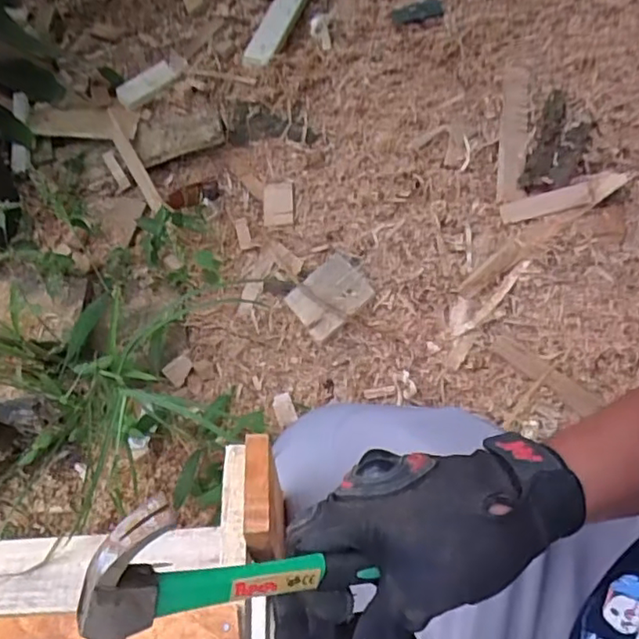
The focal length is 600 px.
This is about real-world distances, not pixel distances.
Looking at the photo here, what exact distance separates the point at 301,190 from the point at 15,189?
481 millimetres

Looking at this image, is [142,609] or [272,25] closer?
[142,609]

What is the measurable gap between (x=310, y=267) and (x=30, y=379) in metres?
0.43

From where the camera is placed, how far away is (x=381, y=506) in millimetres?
317

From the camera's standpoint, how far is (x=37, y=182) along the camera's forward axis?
1002 millimetres

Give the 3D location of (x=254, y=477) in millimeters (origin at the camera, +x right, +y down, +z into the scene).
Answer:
(-53, 129, 481)

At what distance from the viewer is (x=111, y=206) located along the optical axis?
1.00 meters

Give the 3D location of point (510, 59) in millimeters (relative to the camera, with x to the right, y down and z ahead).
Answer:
(272, -370, 903)

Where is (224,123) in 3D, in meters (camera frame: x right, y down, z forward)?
(-0.164, -0.333, 1.039)

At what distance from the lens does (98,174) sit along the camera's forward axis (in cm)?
100.5

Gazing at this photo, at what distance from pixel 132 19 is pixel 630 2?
32.31 inches

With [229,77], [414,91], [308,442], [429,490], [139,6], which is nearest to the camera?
[429,490]

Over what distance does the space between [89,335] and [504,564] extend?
708 mm

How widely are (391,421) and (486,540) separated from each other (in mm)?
282

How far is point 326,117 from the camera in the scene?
984 mm

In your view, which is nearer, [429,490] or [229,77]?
[429,490]

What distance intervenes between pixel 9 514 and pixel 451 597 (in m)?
0.75

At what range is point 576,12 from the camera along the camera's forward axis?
89.7cm

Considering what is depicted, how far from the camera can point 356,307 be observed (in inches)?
34.18

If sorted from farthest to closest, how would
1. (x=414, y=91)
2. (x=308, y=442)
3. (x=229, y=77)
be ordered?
(x=229, y=77) > (x=414, y=91) > (x=308, y=442)

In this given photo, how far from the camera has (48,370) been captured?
33.85 inches

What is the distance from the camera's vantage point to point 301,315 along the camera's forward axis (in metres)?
0.88
